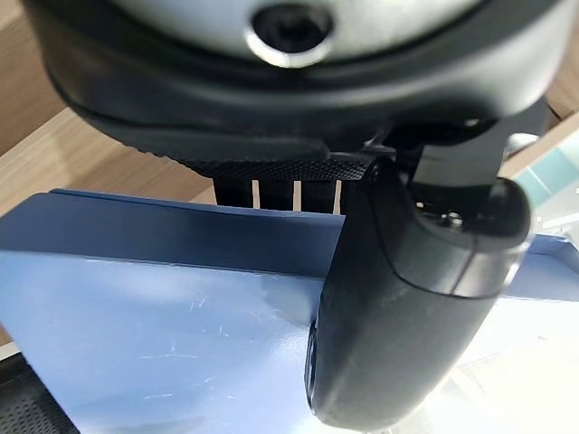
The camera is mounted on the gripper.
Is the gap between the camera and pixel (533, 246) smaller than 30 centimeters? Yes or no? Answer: yes
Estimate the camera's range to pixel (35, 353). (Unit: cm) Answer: 12.1 centimeters
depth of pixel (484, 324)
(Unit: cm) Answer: 12.0 centimeters
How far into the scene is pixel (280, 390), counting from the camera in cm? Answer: 13.8 centimeters
